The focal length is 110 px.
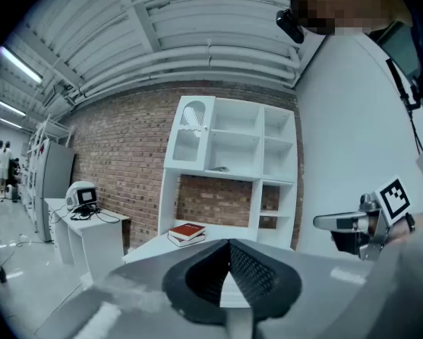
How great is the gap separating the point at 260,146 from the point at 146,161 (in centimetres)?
111.9

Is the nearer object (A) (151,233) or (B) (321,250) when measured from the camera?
(B) (321,250)

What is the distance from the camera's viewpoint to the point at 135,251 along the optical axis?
48.0 cm

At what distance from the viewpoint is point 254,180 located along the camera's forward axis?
87.5cm

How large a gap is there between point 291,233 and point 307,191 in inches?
20.71

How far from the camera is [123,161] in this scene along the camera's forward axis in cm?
120.9

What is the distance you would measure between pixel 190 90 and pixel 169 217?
1.440 metres

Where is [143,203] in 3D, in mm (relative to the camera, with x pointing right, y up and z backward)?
(-716, -339, -1099)

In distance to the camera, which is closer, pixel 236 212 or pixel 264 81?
pixel 236 212

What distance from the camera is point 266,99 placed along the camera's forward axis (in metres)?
1.187

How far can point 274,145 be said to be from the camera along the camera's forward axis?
873mm

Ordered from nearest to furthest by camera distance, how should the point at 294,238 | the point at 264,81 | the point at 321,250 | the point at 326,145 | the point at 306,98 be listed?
the point at 321,250 → the point at 326,145 → the point at 294,238 → the point at 306,98 → the point at 264,81

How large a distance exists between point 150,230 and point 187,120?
1.104 metres

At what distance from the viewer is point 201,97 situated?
889 mm

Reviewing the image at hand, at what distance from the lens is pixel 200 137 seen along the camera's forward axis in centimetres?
82.0

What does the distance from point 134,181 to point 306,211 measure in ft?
6.017

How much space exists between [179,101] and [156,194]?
3.547 feet

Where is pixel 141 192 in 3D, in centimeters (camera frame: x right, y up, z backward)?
(-74.5, -23.1, -112.2)

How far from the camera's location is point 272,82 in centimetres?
123.4

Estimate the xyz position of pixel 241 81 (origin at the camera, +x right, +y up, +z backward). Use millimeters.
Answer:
(357, 1138, -1266)

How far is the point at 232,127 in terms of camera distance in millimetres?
1073

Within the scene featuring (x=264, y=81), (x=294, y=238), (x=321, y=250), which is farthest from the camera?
(x=264, y=81)
